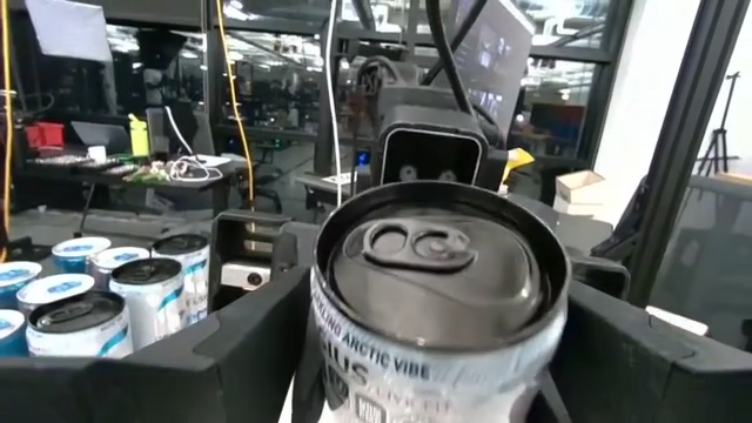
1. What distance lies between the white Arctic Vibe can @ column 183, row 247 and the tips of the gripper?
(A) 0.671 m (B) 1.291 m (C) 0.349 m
C
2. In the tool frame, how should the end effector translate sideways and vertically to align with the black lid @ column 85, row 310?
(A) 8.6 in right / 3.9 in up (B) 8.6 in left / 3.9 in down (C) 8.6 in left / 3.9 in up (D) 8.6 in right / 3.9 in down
B
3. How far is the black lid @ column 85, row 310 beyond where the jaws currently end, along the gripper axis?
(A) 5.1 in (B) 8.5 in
A
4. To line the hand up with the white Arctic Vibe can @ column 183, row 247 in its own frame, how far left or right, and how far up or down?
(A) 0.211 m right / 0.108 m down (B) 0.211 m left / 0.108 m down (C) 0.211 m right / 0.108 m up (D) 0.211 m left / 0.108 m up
B
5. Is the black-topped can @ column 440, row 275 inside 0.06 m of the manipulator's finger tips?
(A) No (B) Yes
B
